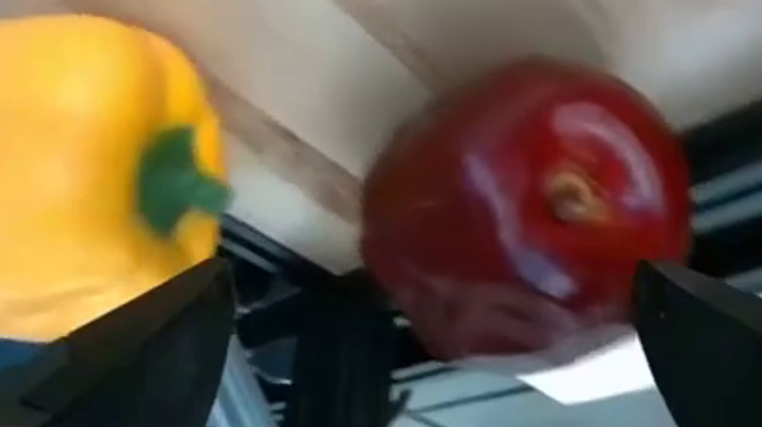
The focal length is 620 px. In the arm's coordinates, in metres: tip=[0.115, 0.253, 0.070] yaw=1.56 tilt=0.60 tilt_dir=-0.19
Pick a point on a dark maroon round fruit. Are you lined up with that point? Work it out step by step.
Dark maroon round fruit: pixel (528, 210)
Going straight down, the gripper lands at: (464, 121)
Gap right in the image ≈ 0.016 m
Gap up in the image ≈ -0.010 m
Image right, in the arm's axes = (cos(yaw), sin(yaw)) = (cos(1.56), sin(1.56)) = (0.011, 1.000)
Image up, in the arm's axes = (-sin(yaw), cos(yaw)) = (-1.000, 0.011)
Move = gap right × image right + gap up × image up = 0.016 × (0.011, 1.000) + (-0.010) × (-1.000, 0.011) = (0.010, 0.016) m
Target = tip + move = (0.115, 0.253) + (0.010, 0.016) = (0.125, 0.269) m
Length of the move = √(0.010² + 0.016²) = 0.019 m
Lined up (within 0.02 m)? 0.019 < 0.02, so yes
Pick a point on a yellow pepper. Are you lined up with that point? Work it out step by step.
Yellow pepper: pixel (17, 174)
Going straight down, the gripper lands at: (464, 121)
Gap right in the image ≈ -0.090 m
Gap up in the image ≈ -0.001 m
Image right, in the arm's axes = (cos(yaw), sin(yaw)) = (cos(1.56), sin(1.56)) = (0.011, 1.000)
Image up, in the arm's axes = (-sin(yaw), cos(yaw)) = (-1.000, 0.011)
Move = gap right × image right + gap up × image up = -0.090 × (0.011, 1.000) + (-0.001) × (-1.000, 0.011) = (0.000, -0.090) m
Target = tip + move = (0.115, 0.253) + (0.000, -0.090) = (0.115, 0.163) m
Length of the move = √(0.000² + (-0.090)²) = 0.090 m
Lined up (within 0.02 m)? 0.090 ≥ 0.02, so no
